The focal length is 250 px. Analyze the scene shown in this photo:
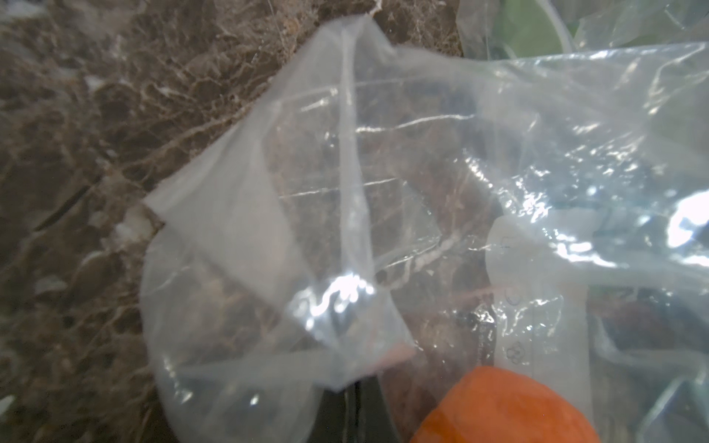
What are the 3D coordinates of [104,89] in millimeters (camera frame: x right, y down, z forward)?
(-90, -44, 90)

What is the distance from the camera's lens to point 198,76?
10.3cm

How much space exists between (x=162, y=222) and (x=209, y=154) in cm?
2.9

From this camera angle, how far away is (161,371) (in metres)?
0.079

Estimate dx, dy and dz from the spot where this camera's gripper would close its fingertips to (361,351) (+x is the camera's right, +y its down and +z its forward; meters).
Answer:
(0.004, 0.000, 0.007)

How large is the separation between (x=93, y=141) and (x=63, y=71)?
26mm

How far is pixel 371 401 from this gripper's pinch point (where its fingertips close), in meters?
0.027

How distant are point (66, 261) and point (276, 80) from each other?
9.9 cm

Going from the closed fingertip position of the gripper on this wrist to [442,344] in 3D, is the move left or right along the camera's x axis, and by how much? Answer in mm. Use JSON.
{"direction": "right", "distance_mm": 43}

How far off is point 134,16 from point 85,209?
0.075m

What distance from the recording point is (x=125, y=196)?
8.5cm

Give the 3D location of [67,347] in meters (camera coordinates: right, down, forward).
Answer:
(-0.083, 0.035, 0.073)

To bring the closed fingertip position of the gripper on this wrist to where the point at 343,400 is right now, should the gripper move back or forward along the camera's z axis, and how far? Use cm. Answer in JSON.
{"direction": "back", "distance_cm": 2.6}

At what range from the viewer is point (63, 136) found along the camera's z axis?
0.083 meters

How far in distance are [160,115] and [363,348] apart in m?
0.117

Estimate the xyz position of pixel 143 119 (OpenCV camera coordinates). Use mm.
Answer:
(-78, -35, 92)

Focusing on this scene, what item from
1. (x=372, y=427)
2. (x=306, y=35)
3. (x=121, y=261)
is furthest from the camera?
(x=306, y=35)

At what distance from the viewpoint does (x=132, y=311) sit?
80 mm

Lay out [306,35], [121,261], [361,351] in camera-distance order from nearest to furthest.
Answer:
[121,261] < [361,351] < [306,35]

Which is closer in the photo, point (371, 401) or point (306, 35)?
point (371, 401)

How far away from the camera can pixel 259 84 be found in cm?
11.3

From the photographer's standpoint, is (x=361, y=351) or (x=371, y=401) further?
(x=361, y=351)

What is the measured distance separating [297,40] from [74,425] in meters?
0.158

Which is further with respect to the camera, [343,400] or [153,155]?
[153,155]

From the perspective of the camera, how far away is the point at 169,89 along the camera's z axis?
0.098m

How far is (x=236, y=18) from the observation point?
11.5 centimetres

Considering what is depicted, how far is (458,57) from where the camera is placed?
169 mm
